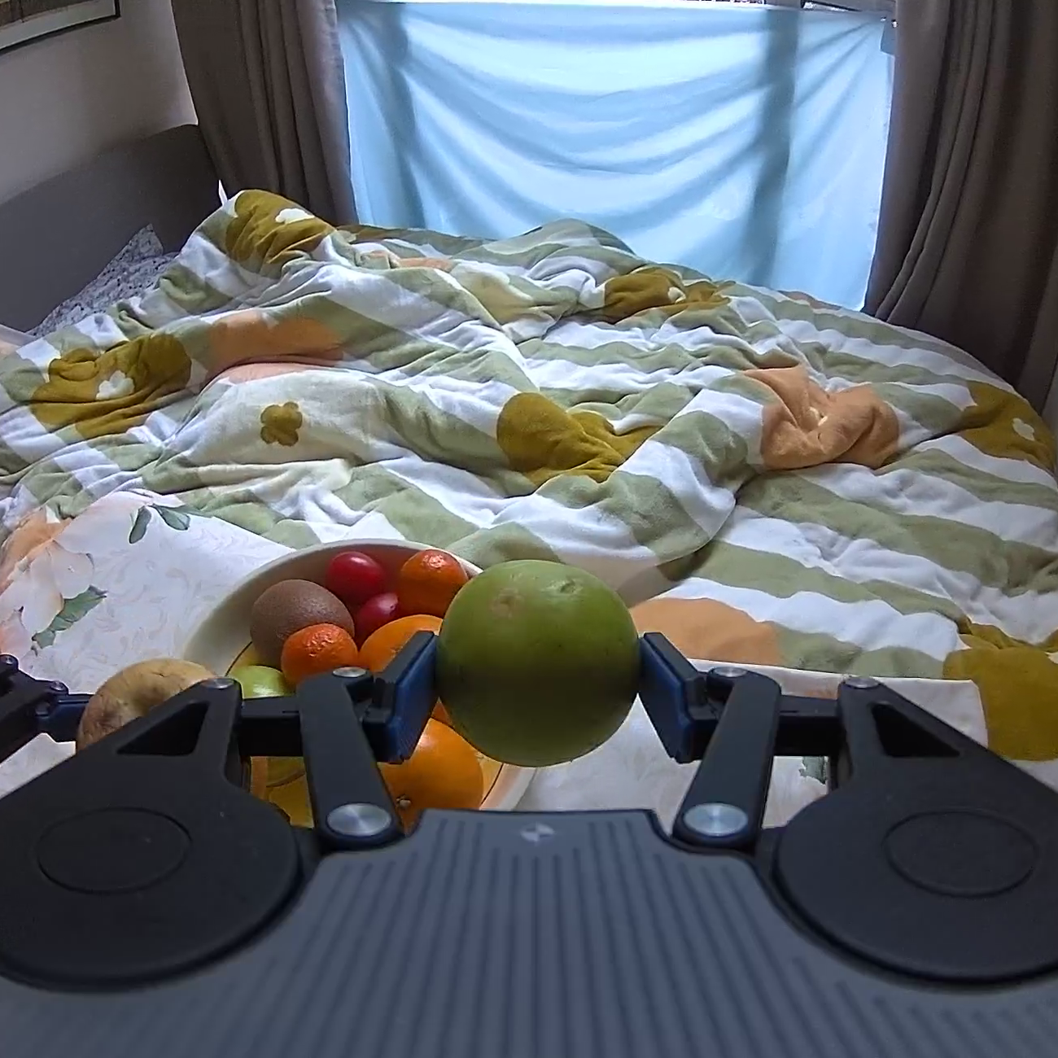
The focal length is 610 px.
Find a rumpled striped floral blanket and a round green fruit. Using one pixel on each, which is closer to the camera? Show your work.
Rumpled striped floral blanket: at (527, 391), depth ≈ 72.5 cm
Round green fruit: at (537, 662), depth ≈ 11.5 cm
Compare the depths: 11.5 < 72.5
Answer: round green fruit
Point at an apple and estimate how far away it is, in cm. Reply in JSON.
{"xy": [137, 692], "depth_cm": 15.7}
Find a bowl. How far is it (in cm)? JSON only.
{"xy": [234, 603], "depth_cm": 30.5}
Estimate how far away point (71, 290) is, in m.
1.042
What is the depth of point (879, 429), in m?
0.697
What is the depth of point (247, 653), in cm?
30.5
